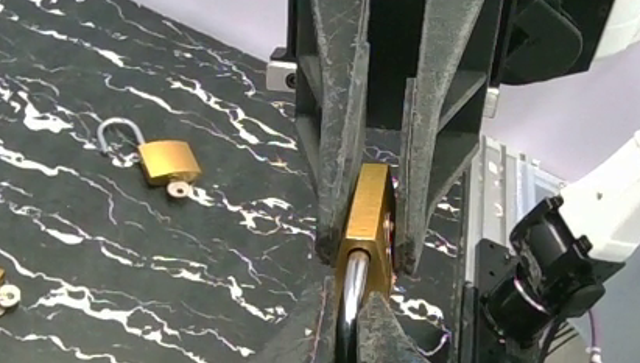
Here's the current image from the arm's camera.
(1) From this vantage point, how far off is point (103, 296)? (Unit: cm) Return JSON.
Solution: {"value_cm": 51.2}
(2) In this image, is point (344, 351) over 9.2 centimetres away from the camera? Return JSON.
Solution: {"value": true}
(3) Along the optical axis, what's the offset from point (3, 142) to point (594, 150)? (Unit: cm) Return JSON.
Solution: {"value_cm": 26.9}
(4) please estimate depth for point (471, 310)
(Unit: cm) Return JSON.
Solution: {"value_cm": 63.4}
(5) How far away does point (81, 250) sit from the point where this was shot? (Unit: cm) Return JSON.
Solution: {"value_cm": 53.3}
